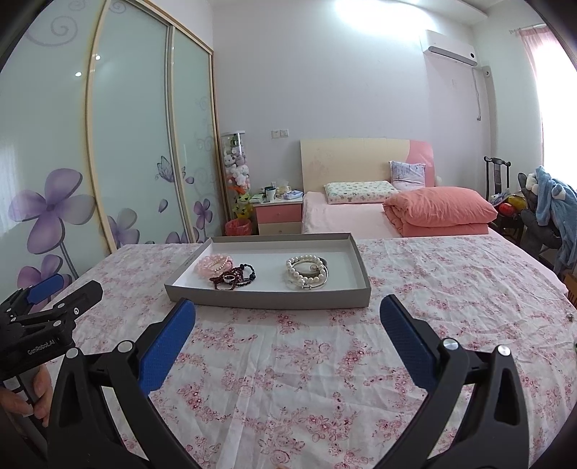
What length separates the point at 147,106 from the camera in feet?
3.54

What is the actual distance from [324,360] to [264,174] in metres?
2.26

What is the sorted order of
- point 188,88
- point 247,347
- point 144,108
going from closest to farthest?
1. point 247,347
2. point 144,108
3. point 188,88

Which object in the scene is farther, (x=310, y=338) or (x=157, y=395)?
(x=310, y=338)

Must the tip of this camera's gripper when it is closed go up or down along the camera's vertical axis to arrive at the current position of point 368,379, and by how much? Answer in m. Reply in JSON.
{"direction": "down", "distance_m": 0.116}

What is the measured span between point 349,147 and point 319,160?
1.129ft

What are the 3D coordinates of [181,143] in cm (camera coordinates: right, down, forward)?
(-85.1, -72.8, 152.8)

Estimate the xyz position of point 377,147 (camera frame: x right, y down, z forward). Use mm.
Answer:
(915, -890, 2044)

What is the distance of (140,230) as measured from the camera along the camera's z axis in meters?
1.12

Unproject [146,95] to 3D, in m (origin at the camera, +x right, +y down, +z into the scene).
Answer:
(-0.942, -0.923, 1.041)

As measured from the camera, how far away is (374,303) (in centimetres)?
30.2

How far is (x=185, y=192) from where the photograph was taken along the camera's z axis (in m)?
1.63

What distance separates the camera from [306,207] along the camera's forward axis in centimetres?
188.2

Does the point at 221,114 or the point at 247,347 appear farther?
the point at 221,114

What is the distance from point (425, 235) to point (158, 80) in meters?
2.05

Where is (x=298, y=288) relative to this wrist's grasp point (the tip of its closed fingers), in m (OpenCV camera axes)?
(0.016, 0.052, 0.226)

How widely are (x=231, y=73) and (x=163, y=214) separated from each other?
1.74m

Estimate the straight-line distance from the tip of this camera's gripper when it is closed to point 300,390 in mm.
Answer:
136

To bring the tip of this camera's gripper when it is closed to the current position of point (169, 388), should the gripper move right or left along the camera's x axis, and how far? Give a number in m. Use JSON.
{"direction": "left", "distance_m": 0.136}

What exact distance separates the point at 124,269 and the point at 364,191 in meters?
1.82

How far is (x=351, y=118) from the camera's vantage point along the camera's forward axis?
6.633ft

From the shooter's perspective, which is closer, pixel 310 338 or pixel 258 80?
pixel 310 338

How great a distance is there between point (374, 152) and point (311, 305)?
2.17m

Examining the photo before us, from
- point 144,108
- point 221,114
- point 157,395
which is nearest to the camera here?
point 157,395

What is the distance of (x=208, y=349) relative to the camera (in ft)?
0.80

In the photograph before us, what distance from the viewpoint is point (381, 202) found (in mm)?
1812

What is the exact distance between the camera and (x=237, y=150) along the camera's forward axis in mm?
2050
